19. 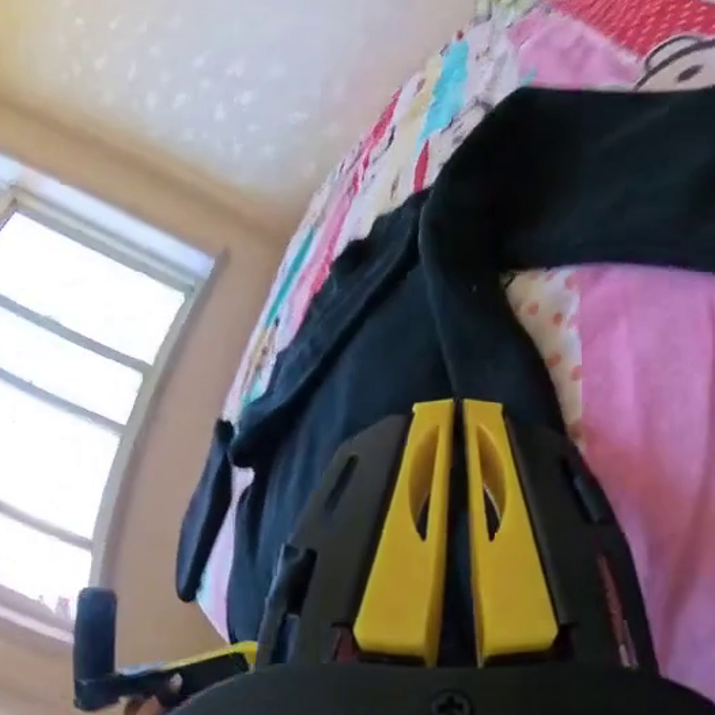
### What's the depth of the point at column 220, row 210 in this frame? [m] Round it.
2.2 m

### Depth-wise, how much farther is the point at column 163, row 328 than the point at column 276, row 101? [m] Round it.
0.5 m

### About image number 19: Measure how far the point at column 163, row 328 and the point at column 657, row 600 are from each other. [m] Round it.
2.3 m

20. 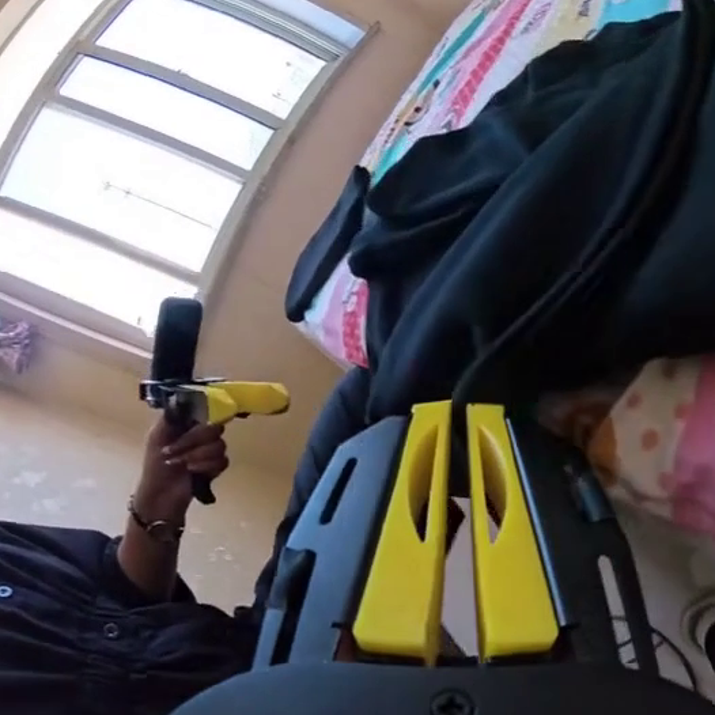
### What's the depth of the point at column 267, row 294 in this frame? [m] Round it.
1.8 m

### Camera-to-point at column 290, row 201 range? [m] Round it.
1.8 m

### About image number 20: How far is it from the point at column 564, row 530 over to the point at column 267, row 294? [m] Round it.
1.8 m

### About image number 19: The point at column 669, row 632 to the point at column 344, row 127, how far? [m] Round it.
1.9 m

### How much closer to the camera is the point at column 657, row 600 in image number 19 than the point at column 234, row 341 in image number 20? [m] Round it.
1.7 m

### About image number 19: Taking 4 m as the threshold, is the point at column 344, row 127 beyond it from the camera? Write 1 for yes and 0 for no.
0

